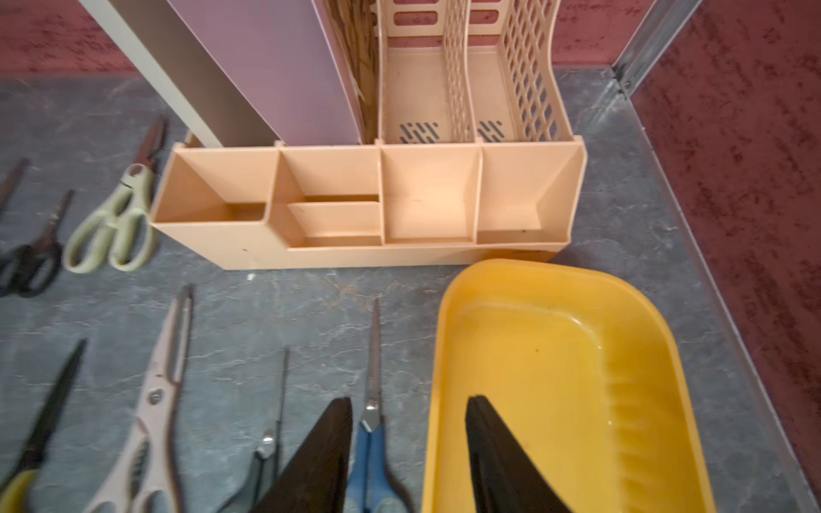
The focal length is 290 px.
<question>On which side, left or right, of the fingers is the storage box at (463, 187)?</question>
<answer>right</answer>
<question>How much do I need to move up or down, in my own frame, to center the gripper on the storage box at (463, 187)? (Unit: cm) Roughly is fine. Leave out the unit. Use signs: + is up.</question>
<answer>2</answer>
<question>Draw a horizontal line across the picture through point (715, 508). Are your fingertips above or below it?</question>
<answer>above</answer>
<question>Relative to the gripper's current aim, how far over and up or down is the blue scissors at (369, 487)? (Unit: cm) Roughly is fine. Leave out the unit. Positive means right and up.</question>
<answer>(-3, -16)</answer>
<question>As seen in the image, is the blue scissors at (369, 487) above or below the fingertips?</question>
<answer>below</answer>
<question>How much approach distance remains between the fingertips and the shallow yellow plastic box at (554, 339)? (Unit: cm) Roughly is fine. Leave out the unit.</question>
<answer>14</answer>
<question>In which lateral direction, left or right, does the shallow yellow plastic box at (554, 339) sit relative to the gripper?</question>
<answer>right</answer>
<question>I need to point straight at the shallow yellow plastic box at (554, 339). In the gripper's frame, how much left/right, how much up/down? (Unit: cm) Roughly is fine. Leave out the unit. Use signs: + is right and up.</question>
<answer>(14, -10)</answer>
